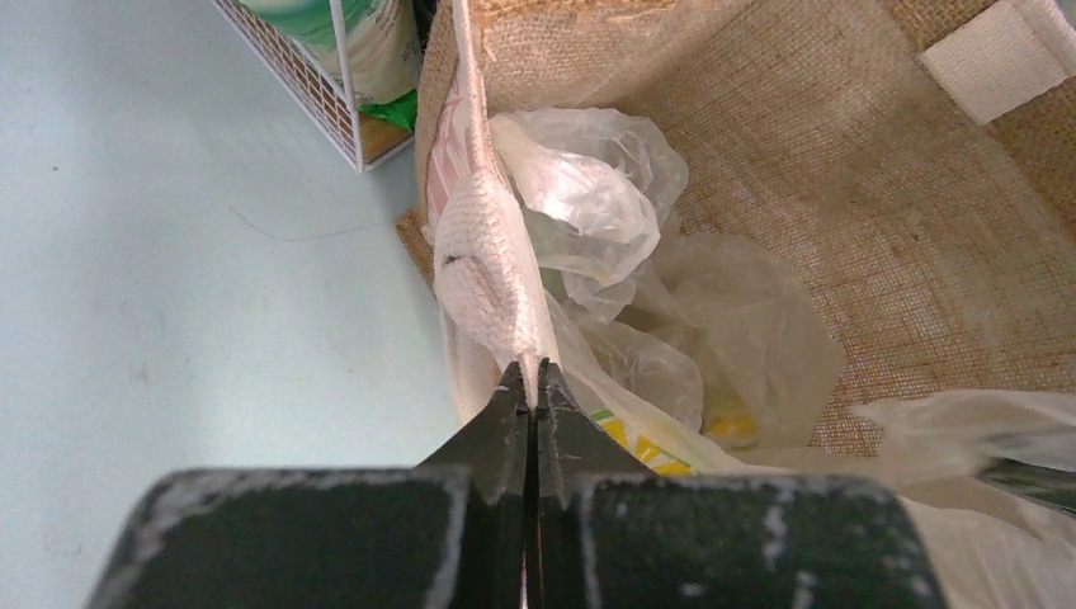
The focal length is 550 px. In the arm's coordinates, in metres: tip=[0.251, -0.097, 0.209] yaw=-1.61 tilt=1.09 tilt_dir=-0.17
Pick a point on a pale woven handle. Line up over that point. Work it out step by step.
Pale woven handle: at (489, 273)
Going straight down, the gripper lands at: (462, 398)
Error right in the picture ≈ -0.016 m, ignoring height (the point only appears right of the landing spot because of the viewpoint)
Error up in the picture ≈ 0.022 m
Picture right, in the arm's axes = (cos(yaw), sin(yaw)) = (cos(-1.61), sin(-1.61)) = (-0.039, -0.999)
Picture up, in the arm's axes = (-sin(yaw), cos(yaw)) = (0.999, -0.039)
Move = error right × picture right + error up × picture up = -0.016 × (-0.039, -0.999) + 0.022 × (0.999, -0.039) = (0.023, 0.015) m
New position = tip + move = (0.251, -0.097) + (0.023, 0.015) = (0.274, -0.082) m
Length of the move = √(0.023² + 0.015²) = 0.027 m
Lined up before the move (within 0.02 m)? 0.027 ≥ 0.02, so no
